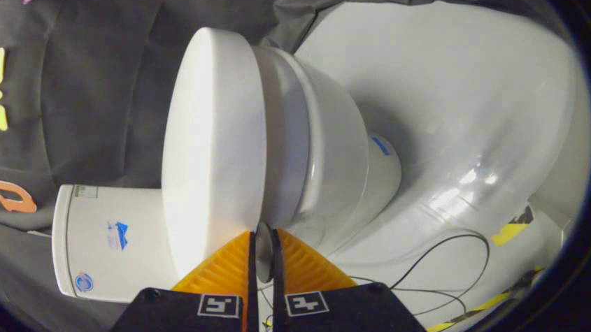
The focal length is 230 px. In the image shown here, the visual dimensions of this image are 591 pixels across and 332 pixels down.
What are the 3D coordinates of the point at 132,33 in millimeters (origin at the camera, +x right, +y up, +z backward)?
(-579, 546, -513)

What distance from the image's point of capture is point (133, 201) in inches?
18.22

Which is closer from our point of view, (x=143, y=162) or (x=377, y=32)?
(x=377, y=32)

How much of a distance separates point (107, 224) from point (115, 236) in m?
0.043

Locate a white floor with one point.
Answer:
[459, 98]

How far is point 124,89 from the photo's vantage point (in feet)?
2.152

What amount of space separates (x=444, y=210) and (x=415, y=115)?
10.17 inches

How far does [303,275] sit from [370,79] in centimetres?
62.1

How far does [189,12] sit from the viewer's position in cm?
58.2

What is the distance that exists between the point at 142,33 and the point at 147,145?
2.018 feet

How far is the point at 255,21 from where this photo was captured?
731mm

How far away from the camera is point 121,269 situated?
0.315m

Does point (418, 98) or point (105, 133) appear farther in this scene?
point (105, 133)

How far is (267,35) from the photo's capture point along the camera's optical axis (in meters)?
0.818

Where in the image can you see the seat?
(284, 133)

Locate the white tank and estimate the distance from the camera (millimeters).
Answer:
(109,245), 334 millimeters

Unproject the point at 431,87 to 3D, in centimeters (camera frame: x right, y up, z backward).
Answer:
(33.5, 19.8, -43.4)

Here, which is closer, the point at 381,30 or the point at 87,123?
the point at 381,30

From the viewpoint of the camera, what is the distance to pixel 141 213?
0.451 m

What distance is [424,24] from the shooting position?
41.1 centimetres
